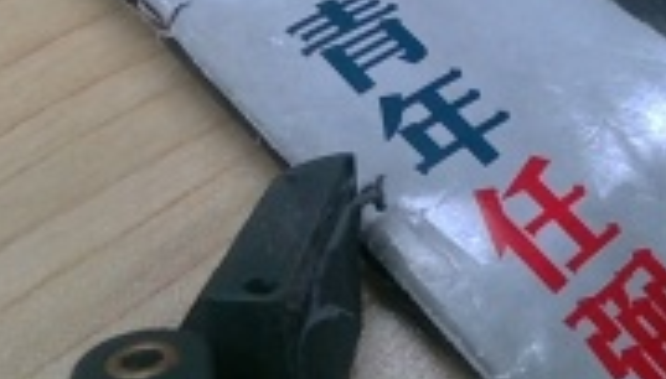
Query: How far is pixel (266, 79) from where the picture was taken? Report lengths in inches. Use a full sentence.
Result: Measured from the camera, pixel (266, 79) is 4.4 inches away.
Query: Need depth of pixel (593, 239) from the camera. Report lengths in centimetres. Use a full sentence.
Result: Looking through the camera, pixel (593, 239) is about 9.6 centimetres away.
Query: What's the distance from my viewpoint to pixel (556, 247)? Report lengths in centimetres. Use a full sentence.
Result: Looking through the camera, pixel (556, 247) is about 9.5 centimetres away.
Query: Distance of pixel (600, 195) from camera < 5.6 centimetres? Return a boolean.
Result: false
